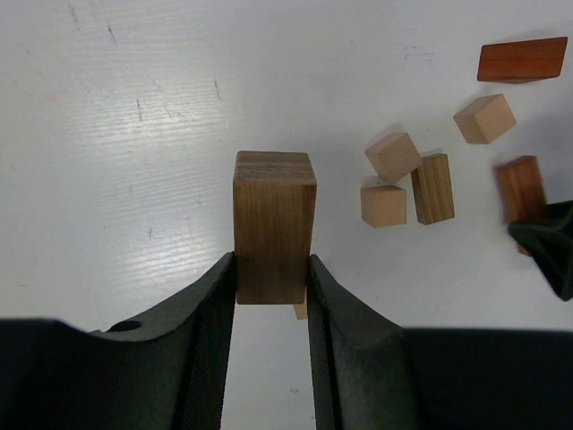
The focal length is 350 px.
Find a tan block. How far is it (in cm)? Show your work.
Position in the image: (395, 157)
Edge pixels: (375, 169), (413, 144)
Apparent span = sqrt((413 - 375)^2 + (169 - 144)^2) = 45 px
Real span ≈ 3.6 cm
Distance = focal length * real span / apparent span = 350 * 3.6 / 45 = 28.0 cm
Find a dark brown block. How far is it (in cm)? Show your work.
Position in the image: (528, 60)
Edge pixels: (520, 41), (524, 81)
Apparent span = sqrt((524 - 520)^2 + (81 - 41)^2) = 40 px
Real span ≈ 3.3 cm
Distance = focal length * real span / apparent span = 350 * 3.3 / 40 = 28.9 cm
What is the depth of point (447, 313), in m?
0.357
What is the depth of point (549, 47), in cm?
27.8
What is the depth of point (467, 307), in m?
0.358
